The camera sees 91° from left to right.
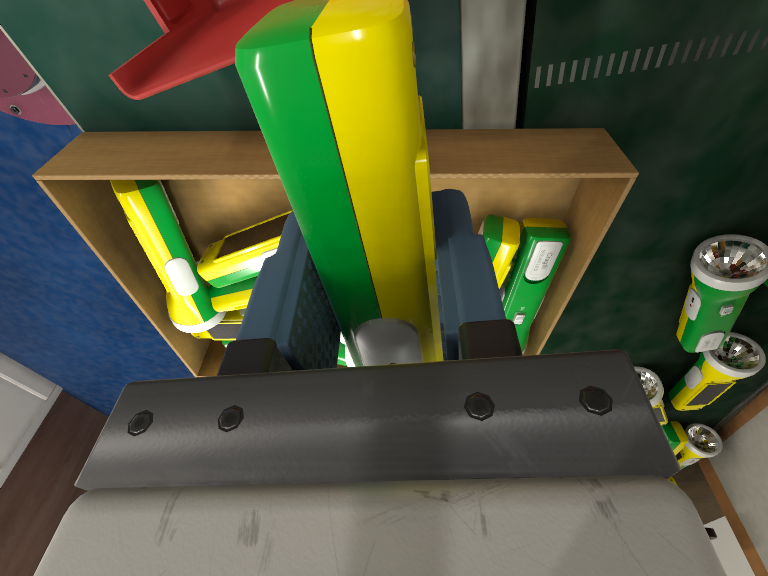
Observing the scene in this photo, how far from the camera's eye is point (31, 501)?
83.35 inches

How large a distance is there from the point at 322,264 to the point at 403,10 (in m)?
0.056

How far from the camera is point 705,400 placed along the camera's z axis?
55.9 cm

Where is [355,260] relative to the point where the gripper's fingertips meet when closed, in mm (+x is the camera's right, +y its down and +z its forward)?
(-7, 9, -36)

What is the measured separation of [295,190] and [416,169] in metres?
0.026

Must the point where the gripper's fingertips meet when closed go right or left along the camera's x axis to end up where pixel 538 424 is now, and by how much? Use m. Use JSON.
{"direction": "right", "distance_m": 0.024}

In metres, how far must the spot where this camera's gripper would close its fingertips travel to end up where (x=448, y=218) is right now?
0.033

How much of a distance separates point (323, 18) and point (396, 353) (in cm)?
8.9

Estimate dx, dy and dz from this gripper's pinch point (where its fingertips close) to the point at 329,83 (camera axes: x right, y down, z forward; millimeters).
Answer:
(-9, -20, -65)

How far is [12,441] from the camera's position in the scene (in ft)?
6.737

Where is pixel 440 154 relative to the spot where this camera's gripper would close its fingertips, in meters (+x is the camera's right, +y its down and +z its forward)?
(0.041, -0.080, 0.140)

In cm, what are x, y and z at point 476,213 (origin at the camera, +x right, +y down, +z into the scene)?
(8.6, -7.0, 35.2)

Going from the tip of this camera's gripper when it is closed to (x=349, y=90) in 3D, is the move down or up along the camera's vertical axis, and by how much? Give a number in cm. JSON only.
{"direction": "up", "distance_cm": 1.9}

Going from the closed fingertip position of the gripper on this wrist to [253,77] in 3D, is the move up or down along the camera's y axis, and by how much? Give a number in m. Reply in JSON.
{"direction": "up", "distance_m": 0.021}

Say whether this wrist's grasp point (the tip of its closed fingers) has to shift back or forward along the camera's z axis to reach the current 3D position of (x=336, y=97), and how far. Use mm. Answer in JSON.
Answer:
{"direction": "back", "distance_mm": 63}

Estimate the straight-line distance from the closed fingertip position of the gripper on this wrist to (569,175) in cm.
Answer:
18.5

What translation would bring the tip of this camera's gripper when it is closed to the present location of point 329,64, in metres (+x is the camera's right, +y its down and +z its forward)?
(-0.009, -0.022, -0.067)

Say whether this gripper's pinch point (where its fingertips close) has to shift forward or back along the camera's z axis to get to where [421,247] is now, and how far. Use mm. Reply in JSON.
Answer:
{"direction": "back", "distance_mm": 36}

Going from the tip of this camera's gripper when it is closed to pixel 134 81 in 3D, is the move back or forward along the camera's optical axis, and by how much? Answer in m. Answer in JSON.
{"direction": "forward", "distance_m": 0.034}

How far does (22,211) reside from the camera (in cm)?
130.9
